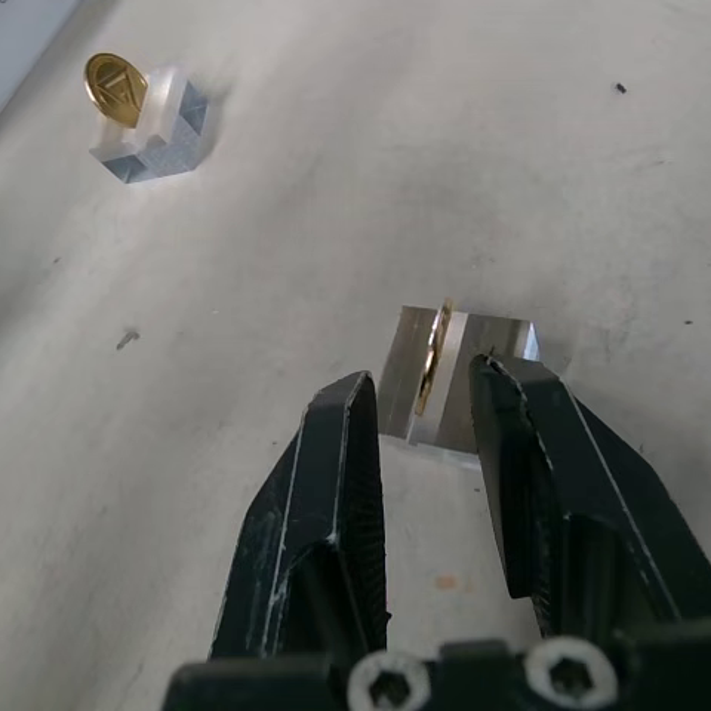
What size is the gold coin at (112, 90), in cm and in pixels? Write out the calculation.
Actual span: about 1.8 cm
Endpoints: (102, 112), (127, 62)
Span in pixels = sqrt((127 - 102)^2 + (112 - 62)^2) = 56 px
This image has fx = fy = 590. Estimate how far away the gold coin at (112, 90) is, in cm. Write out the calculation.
Depth = focal length * actual span / span in pixels = 590 * 1.8 / 56 = 19.0 cm
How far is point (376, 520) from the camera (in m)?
0.082
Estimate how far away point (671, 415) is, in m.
0.116
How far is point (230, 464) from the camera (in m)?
0.146
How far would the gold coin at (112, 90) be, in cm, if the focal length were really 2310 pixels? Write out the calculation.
Depth = focal length * actual span / span in pixels = 2310 * 1.8 / 56 = 74.2 cm
